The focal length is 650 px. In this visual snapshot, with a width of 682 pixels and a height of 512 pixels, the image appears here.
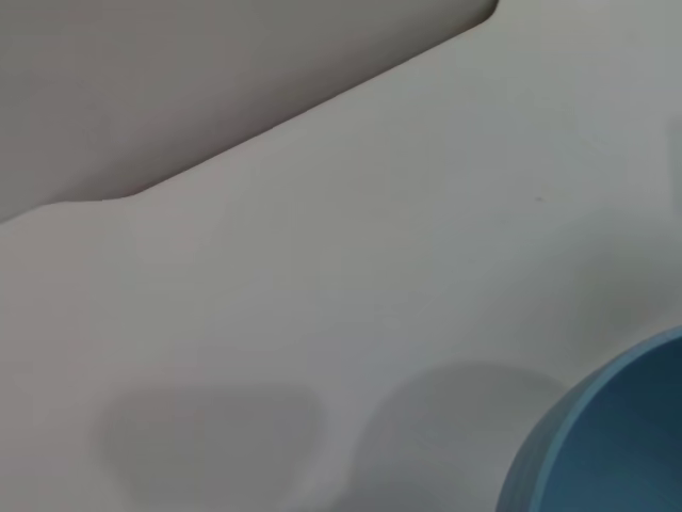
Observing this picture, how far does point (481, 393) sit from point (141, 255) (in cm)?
20.7

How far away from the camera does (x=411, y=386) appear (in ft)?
1.123

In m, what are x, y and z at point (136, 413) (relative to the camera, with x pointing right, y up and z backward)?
(-0.099, -0.077, -0.327)

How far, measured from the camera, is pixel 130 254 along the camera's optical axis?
380 millimetres

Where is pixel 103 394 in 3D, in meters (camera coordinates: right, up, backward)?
(-0.117, -0.069, -0.333)

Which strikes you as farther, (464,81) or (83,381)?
(464,81)

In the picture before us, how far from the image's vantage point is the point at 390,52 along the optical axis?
0.506 metres

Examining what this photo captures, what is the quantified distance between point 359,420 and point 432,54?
0.294 metres

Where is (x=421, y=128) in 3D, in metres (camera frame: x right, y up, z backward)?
(0.061, 0.090, -0.450)

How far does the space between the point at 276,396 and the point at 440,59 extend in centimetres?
29.2

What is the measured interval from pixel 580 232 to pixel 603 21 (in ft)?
0.725

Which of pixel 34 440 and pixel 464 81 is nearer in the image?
pixel 34 440

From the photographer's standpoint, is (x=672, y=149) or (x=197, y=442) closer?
(x=197, y=442)

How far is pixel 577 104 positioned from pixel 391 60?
143 millimetres

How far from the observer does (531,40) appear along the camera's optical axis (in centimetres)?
50.9

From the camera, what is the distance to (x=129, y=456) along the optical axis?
316mm

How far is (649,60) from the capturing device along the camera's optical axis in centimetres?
50.4

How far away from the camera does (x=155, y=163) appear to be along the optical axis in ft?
1.433

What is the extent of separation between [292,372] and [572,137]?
26.1cm

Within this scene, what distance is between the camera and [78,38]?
0.341m

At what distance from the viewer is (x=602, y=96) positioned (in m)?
0.477
